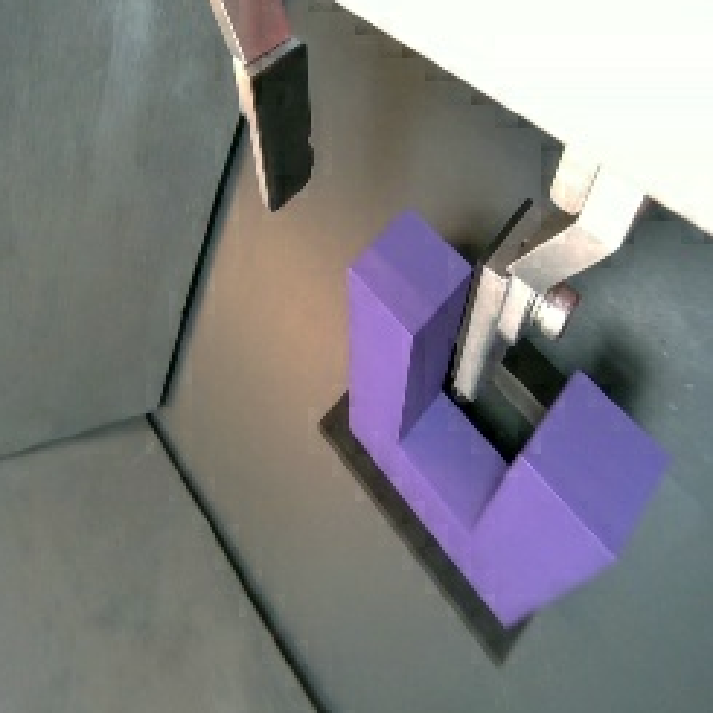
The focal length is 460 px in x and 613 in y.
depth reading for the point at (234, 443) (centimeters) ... 33.7
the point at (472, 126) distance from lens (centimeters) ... 21.8
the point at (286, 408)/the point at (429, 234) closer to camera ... point at (429, 234)
